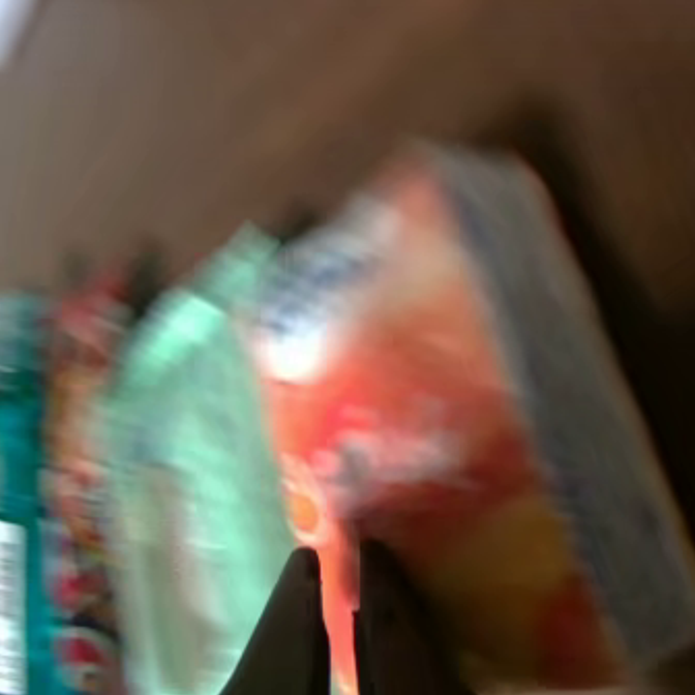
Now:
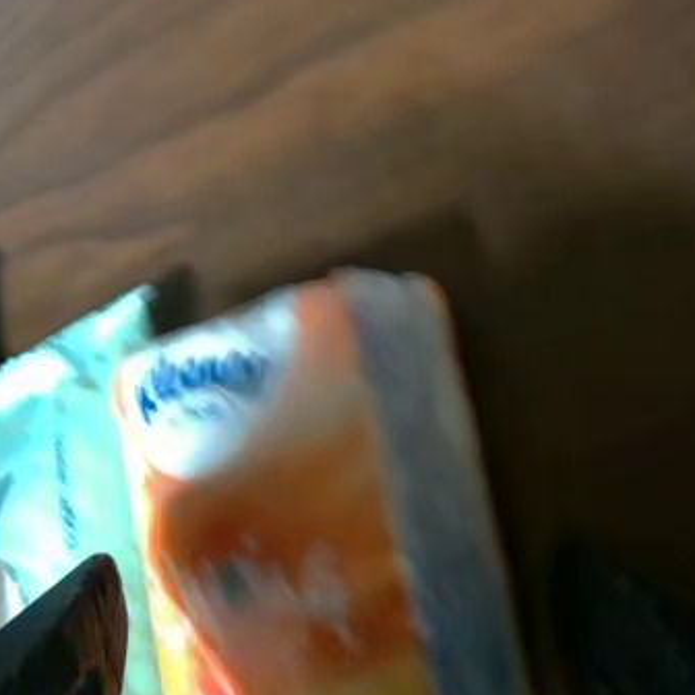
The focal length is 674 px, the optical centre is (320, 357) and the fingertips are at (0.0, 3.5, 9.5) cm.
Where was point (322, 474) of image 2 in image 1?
[429, 340]
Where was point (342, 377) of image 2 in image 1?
[440, 249]
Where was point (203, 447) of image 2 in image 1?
[324, 346]
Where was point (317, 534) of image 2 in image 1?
[428, 395]
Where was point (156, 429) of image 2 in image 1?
[284, 343]
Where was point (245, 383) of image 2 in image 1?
[356, 279]
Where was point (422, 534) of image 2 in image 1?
[534, 374]
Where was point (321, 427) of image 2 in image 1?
[426, 299]
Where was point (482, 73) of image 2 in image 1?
out of view
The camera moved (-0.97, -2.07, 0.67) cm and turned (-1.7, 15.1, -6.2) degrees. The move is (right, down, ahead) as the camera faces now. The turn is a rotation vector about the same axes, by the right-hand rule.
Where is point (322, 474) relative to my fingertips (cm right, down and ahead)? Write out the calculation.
Same point in image 1: (429, 340)
Lens distortion: small
Without the rotation = (429, 340) rotated by (1.7, -15.1, 6.2) degrees = (253, 322)
Shift in y = 322 - 474 = -152 px
Pixels from centre = 322 - 357 = -35 px
Depth = (focal length * move down - pixels from centre * move ahead) / shift = (674 * (-2.07) - (-35) * 0.67) / (-152) = (-1395.18 - (-23.45)) / (-152) = -1371.73 / (-152) = 9.0 cm
Right of the camera = (x - centre x) * depth / focal length = (322 - 320) * 9.0 / 674 = 0.0 cm
Down from the camera = (y - centre y) * depth / focal length = (474 - 357) * 9.0 / 674 = 1.6 cm
From the fingertips = (right, down, depth) - fingertips = (0.0, 1.6, 9.0) - (0.0, 3.5, 9.5) = (0.0, -1.9, -0.5) cm
Between the fingers? no
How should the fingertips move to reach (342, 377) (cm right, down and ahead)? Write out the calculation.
Same point in image 1: (440, 249)
Lens distortion: small
Without the rotation = (440, 249) rotated by (1.7, -15.1, 6.2) degrees = (273, 234)
Shift in y = 234 - 377 = -143 px
Pixels from centre = 234 - 357 = -123 px
Depth = (focal length * move down - pixels from centre * move ahead) / shift = (674 * (-2.07) - (-123) * 0.67) / (-143) = (-1395.18 - (-82.41)) / (-143) = -1312.77 / (-143) = 9.2 cm
Right of the camera = (x - centre x) * depth / focal length = (342 - 320) * 9.2 / 674 = 0.3 cm
Down from the camera = (y - centre y) * depth / focal length = (377 - 357) * 9.2 / 674 = 0.3 cm
From the fingertips = (right, down, depth) - fingertips = (0.3, 0.3, 9.2) - (0.0, 3.5, 9.5) = (0.3, -3.2, -0.3) cm
Between the fingers? no
